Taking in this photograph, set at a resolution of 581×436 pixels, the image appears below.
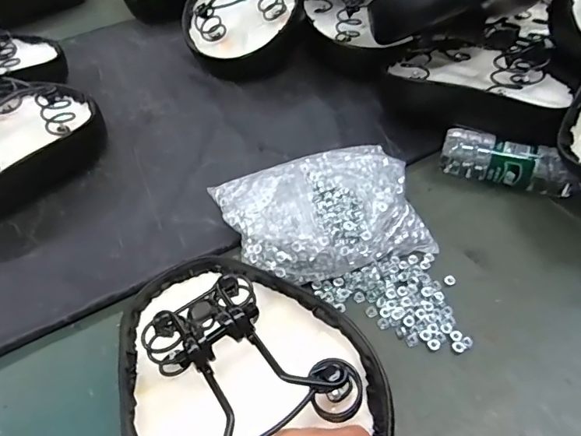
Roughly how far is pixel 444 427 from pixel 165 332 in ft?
0.912

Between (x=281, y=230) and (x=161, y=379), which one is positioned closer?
(x=161, y=379)

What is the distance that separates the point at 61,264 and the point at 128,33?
0.588 m

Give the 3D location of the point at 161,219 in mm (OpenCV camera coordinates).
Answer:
(-170, 2, 613)

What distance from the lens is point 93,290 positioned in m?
0.549

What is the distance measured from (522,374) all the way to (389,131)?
1.279ft

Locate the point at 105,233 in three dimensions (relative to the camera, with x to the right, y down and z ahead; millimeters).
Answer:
(-238, 21, 598)

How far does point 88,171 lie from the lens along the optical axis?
685 millimetres

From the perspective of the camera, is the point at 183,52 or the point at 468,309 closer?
the point at 468,309

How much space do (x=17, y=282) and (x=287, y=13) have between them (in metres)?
0.581

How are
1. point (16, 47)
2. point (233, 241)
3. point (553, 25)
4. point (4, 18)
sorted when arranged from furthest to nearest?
1. point (4, 18)
2. point (16, 47)
3. point (553, 25)
4. point (233, 241)

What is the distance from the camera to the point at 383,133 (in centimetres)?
71.5

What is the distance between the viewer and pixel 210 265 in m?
0.508

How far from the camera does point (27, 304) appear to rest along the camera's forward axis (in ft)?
1.760

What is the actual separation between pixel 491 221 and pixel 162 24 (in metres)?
0.779

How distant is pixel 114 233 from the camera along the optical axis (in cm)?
59.8

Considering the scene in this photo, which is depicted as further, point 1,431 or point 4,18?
point 4,18

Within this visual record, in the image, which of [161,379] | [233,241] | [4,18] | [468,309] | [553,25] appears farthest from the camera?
[4,18]

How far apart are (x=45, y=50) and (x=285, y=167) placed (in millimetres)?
514

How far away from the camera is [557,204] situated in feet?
2.053

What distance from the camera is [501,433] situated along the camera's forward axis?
1.421 feet

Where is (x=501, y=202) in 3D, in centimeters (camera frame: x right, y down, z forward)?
(28.5, -2.2, 62.8)

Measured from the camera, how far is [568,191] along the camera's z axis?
607 millimetres
